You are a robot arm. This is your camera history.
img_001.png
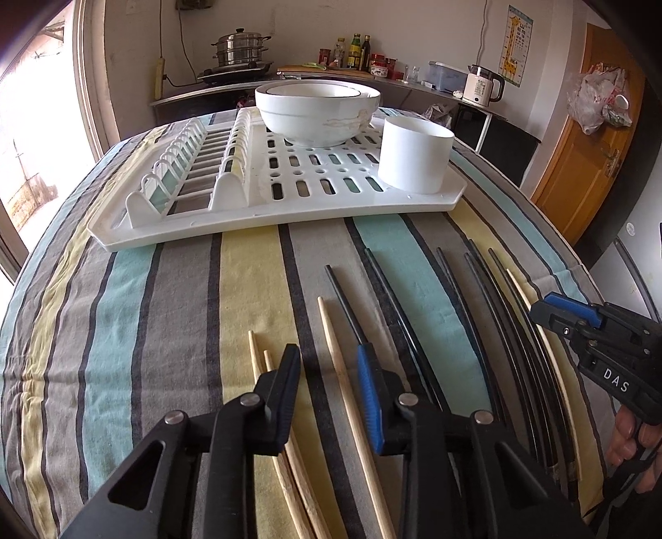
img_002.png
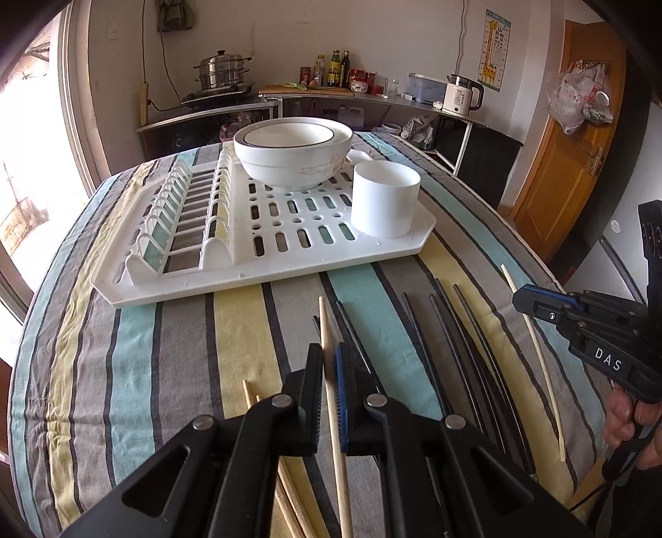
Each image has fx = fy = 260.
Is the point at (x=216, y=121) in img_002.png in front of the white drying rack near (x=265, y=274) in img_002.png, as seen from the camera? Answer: No
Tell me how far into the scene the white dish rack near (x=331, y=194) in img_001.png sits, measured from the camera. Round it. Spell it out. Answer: Twenty-one centimetres
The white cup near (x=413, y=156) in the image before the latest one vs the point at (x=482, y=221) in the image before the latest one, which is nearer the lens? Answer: The white cup near (x=413, y=156) in the image before the latest one
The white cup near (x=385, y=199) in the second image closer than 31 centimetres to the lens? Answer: Yes
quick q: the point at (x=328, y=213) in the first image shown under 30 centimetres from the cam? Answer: Yes
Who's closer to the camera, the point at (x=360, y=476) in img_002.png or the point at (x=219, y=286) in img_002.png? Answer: The point at (x=360, y=476) in img_002.png
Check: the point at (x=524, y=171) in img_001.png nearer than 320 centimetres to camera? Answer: Yes
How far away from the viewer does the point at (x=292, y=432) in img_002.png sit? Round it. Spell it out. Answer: Seven centimetres
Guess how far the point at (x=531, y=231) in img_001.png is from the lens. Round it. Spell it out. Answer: Twenty-three centimetres
